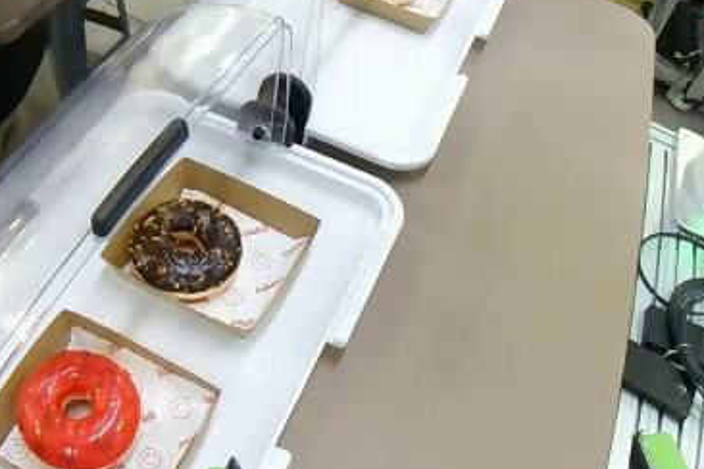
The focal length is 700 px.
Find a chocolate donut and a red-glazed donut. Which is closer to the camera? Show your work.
Chocolate donut: at (183, 248), depth: about 55.7 cm
Red-glazed donut: at (91, 443), depth: about 44.1 cm
Comparison: 44.1 < 55.7
Closer: red-glazed donut
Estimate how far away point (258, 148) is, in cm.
64.9
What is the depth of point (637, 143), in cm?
81.6
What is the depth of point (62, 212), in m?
0.378
